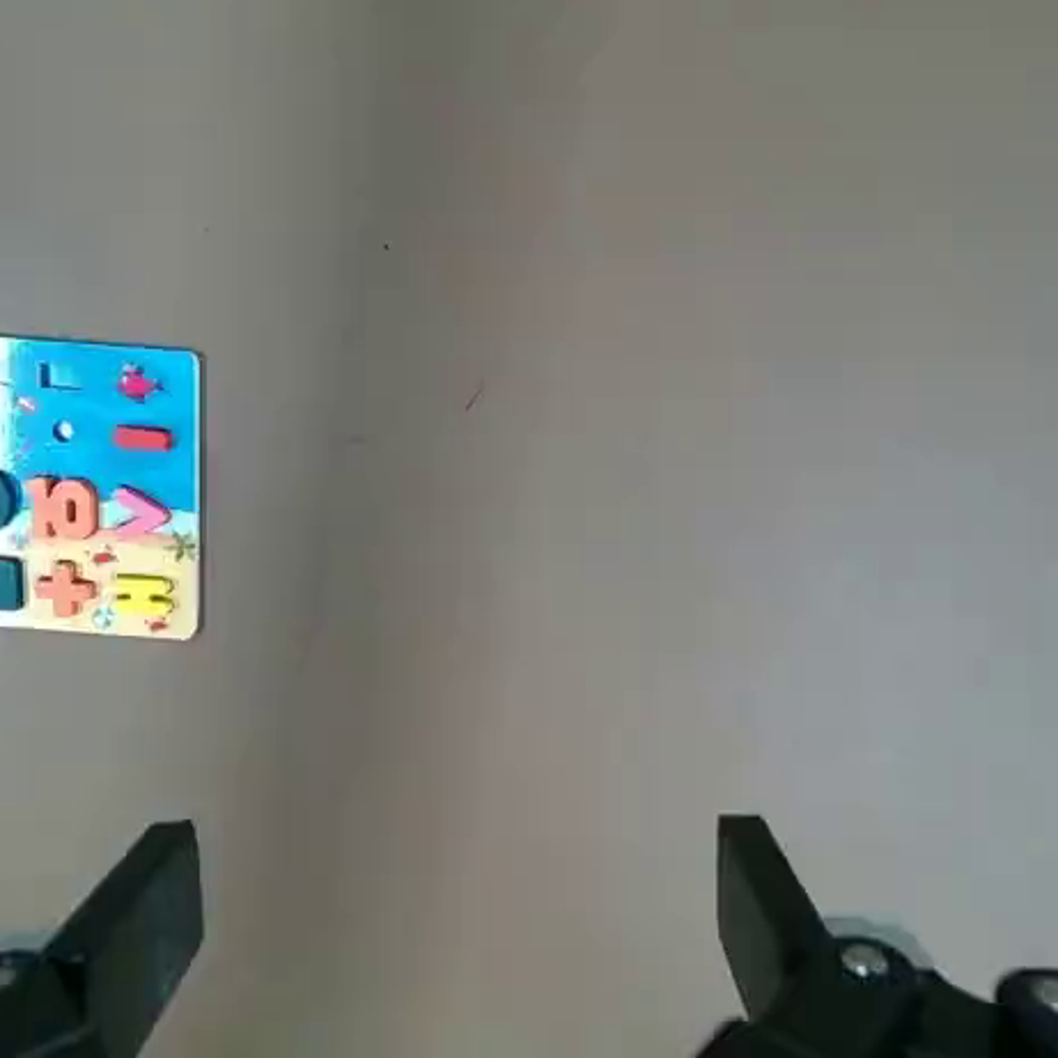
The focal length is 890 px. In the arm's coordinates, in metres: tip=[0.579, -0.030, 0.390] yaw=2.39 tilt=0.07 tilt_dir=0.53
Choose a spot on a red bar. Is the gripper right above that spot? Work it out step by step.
Red bar: pixel (143, 441)
Where the gripper would land: (515, 485)
Error right in the picture ≈ -0.223 m
Error up in the picture ≈ 0.028 m
Picture right, in the arm's axes = (cos(yaw), sin(yaw)) = (cos(2.39), sin(2.39)) = (-0.731, 0.683)
Picture up, in the arm's axes = (-sin(yaw), cos(yaw)) = (-0.683, -0.731)
Move = error right * picture right + error up * picture up = -0.223 * (-0.731, 0.683) + 0.028 * (-0.683, -0.731) = (0.144, -0.173) m
New position = tip + move = (0.579, -0.030) + (0.144, -0.173) = (0.723, -0.203) m
Distance to move = sqrt(0.144^2 + (-0.173)^2) = 0.225 m
Lined up (within 0.02 m)? 0.225 >= 0.02, so no
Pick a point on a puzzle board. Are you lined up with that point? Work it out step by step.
Puzzle board: pixel (187, 416)
Where the gripper would land: (515, 485)
Error right in the picture ≈ -0.196 m
Error up in the picture ≈ 0.043 m
Picture right, in the arm's axes = (cos(yaw), sin(yaw)) = (cos(2.39), sin(2.39)) = (-0.731, 0.683)
Picture up, in the arm's axes = (-sin(yaw), cos(yaw)) = (-0.683, -0.731)
Move = error right * picture right + error up * picture up = -0.196 * (-0.731, 0.683) + 0.043 * (-0.683, -0.731) = (0.114, -0.165) m
New position = tip + move = (0.579, -0.030) + (0.114, -0.165) = (0.693, -0.195) m
Distance to move = sqrt(0.114^2 + (-0.165)^2) = 0.201 m
Lined up (within 0.02 m)? 0.201 >= 0.02, so no
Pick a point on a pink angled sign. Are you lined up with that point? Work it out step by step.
Pink angled sign: pixel (157, 515)
Where the gripper would land: (515, 485)
Error right in the picture ≈ -0.218 m
Error up in the picture ≈ -0.017 m
Picture right, in the arm's axes = (cos(yaw), sin(yaw)) = (cos(2.39), sin(2.39)) = (-0.731, 0.683)
Picture up, in the arm's axes = (-sin(yaw), cos(yaw)) = (-0.683, -0.731)
Move = error right * picture right + error up * picture up = -0.218 * (-0.731, 0.683) + (-0.017) * (-0.683, -0.731) = (0.171, -0.136) m
New position = tip + move = (0.579, -0.030) + (0.171, -0.136) = (0.750, -0.166) m
Distance to move = sqrt(0.171^2 + (-0.136)^2) = 0.218 m
Lined up (within 0.02 m)? 0.218 >= 0.02, so no
